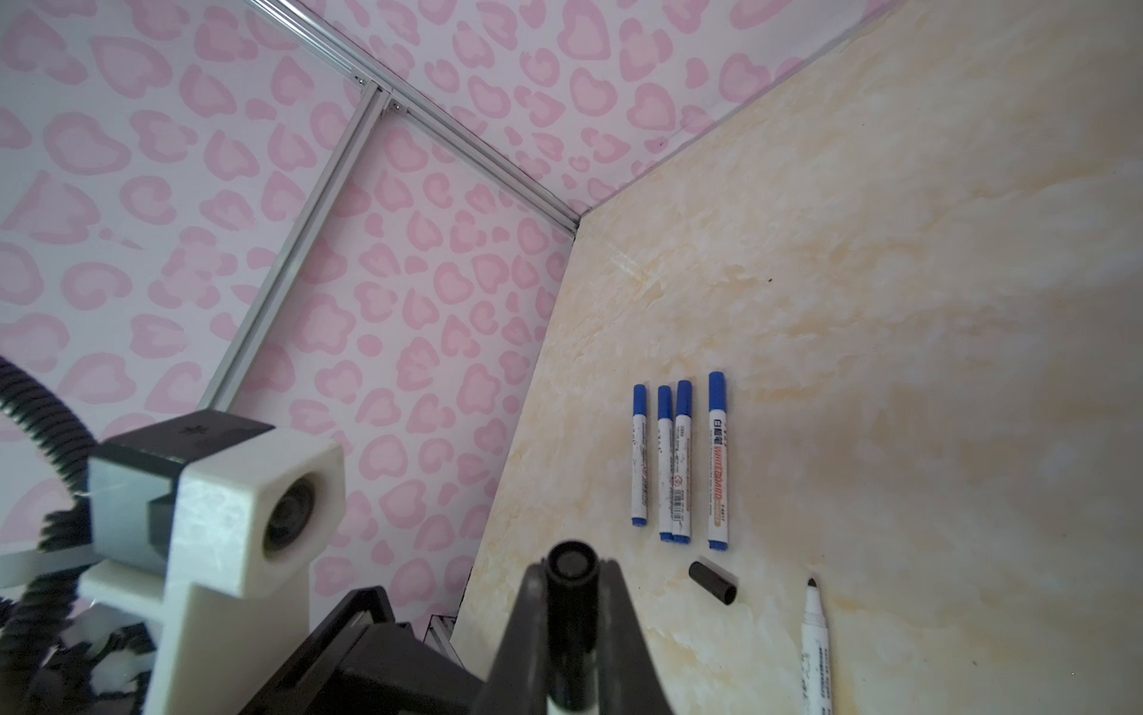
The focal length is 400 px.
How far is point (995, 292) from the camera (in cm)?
23.0
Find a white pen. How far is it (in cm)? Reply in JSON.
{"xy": [640, 388], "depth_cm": 43.6}
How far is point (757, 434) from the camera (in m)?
0.317
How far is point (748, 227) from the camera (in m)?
0.411
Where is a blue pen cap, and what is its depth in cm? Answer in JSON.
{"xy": [716, 376], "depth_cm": 35.6}
